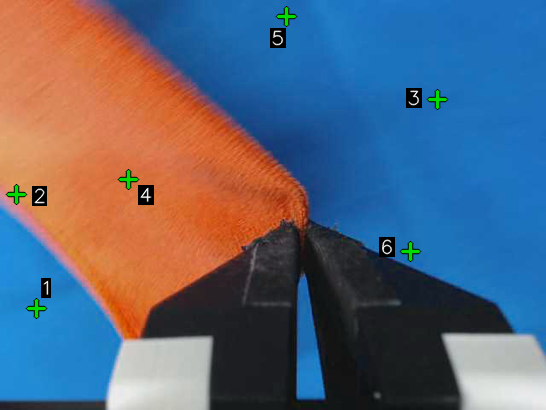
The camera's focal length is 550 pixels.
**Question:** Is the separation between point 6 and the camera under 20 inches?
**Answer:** yes

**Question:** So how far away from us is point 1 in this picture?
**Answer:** The image puts point 1 at a depth of 11.3 inches.

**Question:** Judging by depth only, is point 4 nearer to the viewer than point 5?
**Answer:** yes

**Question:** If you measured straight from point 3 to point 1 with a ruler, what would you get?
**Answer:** Straight-line distance, point 3 to point 1: 9.8 inches.

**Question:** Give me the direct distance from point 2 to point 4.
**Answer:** The vector from point 2 to point 4 has a length of 2.7 inches.

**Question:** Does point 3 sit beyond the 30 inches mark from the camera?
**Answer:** no

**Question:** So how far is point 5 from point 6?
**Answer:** The distance of point 5 from point 6 is about 6.2 inches.

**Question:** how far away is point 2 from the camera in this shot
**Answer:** Point 2 has a depth from the camera of 11.2 inches.

